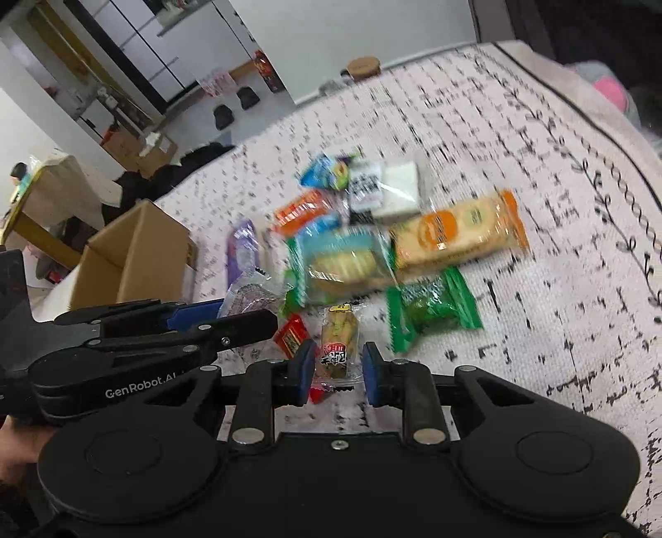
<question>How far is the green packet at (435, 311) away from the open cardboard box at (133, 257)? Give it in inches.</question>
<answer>approx 10.9 in</answer>
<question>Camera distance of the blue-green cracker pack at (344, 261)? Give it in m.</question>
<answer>It's about 0.217 m away.</answer>
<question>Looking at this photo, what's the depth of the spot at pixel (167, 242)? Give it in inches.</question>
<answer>It's about 12.2 in away.</answer>
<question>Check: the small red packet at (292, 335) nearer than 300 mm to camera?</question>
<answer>Yes.</answer>
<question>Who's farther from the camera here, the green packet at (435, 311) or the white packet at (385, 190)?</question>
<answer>The white packet is farther.</answer>
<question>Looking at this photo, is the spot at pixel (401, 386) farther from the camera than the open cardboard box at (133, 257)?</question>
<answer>No.</answer>
